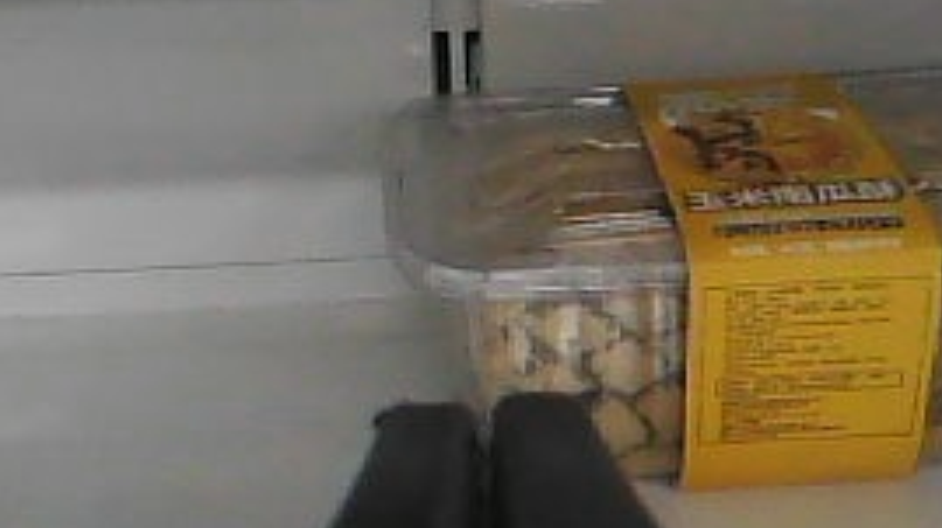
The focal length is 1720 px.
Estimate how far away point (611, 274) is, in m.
0.493
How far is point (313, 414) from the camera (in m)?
0.599
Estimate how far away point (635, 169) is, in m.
0.550
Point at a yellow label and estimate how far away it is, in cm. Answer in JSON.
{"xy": [814, 253], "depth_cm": 48.9}
